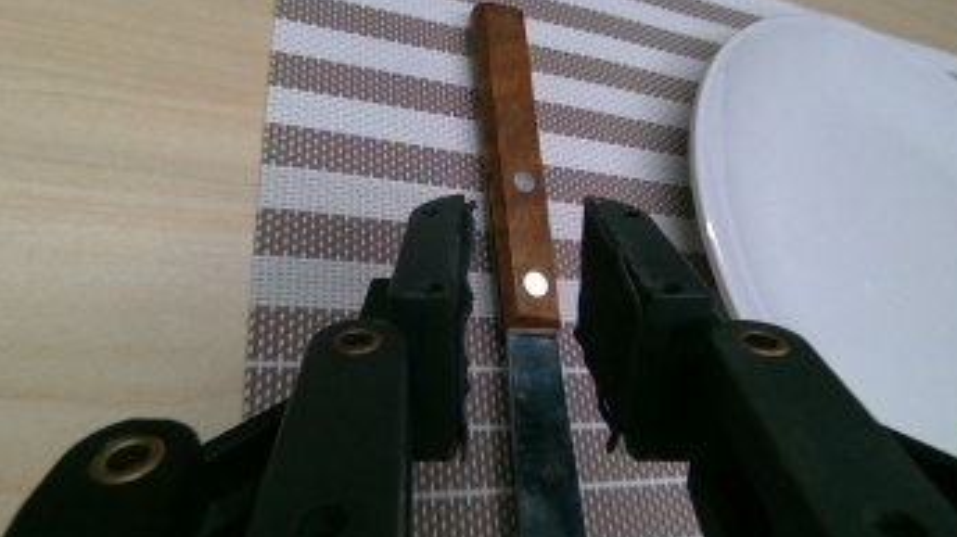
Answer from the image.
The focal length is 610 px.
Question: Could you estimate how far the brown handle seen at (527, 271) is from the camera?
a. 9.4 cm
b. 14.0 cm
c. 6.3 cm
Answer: b

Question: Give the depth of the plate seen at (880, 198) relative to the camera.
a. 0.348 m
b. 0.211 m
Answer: b

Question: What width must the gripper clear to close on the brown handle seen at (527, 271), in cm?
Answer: 1.4 cm

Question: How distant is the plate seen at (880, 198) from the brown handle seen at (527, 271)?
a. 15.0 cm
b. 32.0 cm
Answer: a

